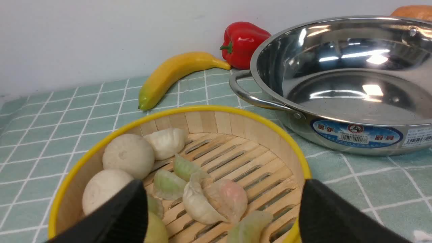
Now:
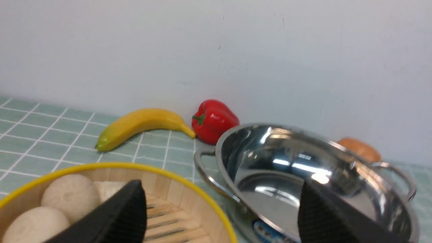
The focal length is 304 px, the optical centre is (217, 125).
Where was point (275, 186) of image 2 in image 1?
[330, 86]
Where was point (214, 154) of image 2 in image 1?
[250, 74]
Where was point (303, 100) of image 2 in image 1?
out of view
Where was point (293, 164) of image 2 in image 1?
[342, 56]
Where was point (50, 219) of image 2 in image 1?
[113, 178]
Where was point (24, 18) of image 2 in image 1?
[28, 11]
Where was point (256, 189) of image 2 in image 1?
[310, 95]
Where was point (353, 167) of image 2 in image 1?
[415, 33]
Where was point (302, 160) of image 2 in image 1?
[351, 49]
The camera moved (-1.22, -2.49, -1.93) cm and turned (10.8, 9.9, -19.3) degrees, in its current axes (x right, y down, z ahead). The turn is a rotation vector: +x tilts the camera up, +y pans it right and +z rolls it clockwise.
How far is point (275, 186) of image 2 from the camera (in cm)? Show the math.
Match in image 1: (330, 86)
Lens distortion: small
With the camera's turn undone = (330, 86) rotated by (-10.8, -9.9, 19.3) degrees = (271, 172)
Disparity in y = 172 - 186 = -14 px
Pixels from centre = 172 - 125 = 47 px
Depth = (focal length × move down - pixels from centre × move ahead) / disparity = (304 × (-2.49) - 47 × (-1.93)) / (-14) = (-756.96 - (-90.71)) / (-14) = -666.25 / (-14) = 47.6 cm
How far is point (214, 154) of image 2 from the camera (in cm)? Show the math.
Match in image 1: (250, 74)
Lens distortion: small
With the camera's turn undone = (250, 74) rotated by (-10.8, -9.9, 19.3) degrees = (203, 136)
Disparity in y = 136 - 154 = -18 px
Pixels from centre = 136 - 125 = 11 px
Depth = (focal length × move down - pixels from centre × move ahead) / disparity = (304 × (-2.49) - 11 × (-1.93)) / (-18) = (-756.96 - (-21.23)) / (-18) = -735.73 / (-18) = 40.9 cm
